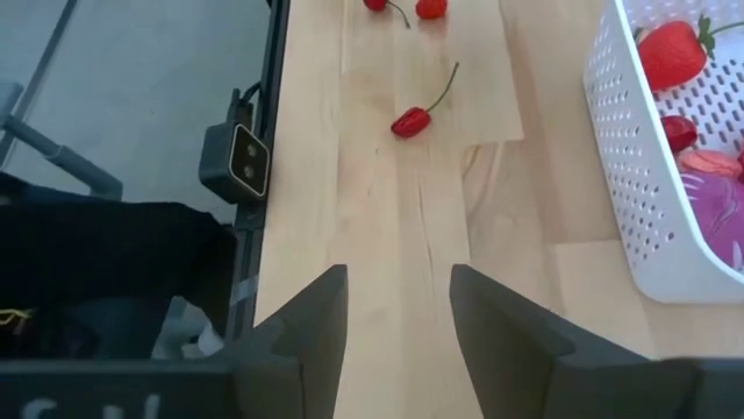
Q1. How far forward is the magenta ball located at column 725, row 227, measured from the fingertips along where the gripper points in m? Just the number.
A1. 0.063

Q2. Lateral offset direction of the magenta ball located at column 725, row 227 relative to the TCP: left or right?
A2. right

Q3. The stemmed chili located at column 409, row 120: lateral and vertical shift needed to align the TCP in m? Just the number. Positive means right and down.
A3. 0.020, -0.021

Q4. How far ahead of the fingertips is the stemmed chili located at column 409, row 120, measured along the gripper's pointing direction in m? Just the number.
A4. 0.192

